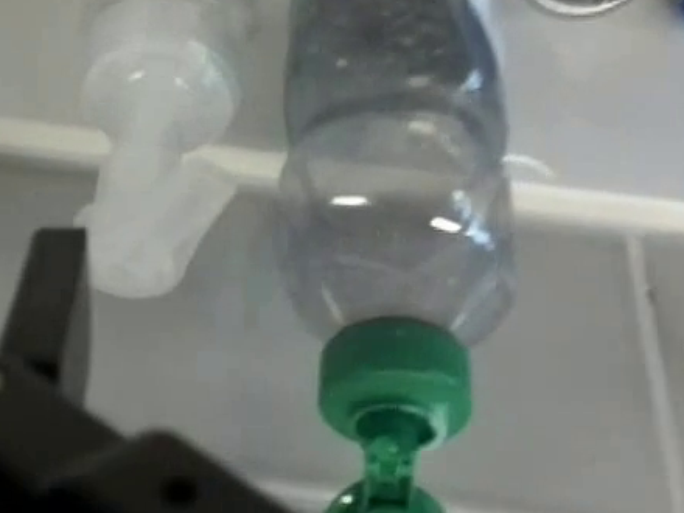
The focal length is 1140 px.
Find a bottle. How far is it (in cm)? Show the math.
Pixel: (397, 185)
Opposite edges: (288, 130), (506, 118)
Span in the image = √((506 - 288)² + (130 - 118)²) = 218 px
True span ≈ 4.7 cm
Depth = focal length × true span / span in the image = 1140 × 4.7 / 218 = 24.6 cm
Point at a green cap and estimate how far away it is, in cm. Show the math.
Pixel: (397, 361)
Opposite edges: (332, 427), (466, 422)
Span in the image = √((466 - 332)² + (427 - 422)²) = 134 px
True span ≈ 2.6 cm
Depth = focal length × true span / span in the image = 1140 × 2.6 / 134 = 22.1 cm
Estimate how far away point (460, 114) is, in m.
0.243
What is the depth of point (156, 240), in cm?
25.1
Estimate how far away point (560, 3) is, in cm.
35.3
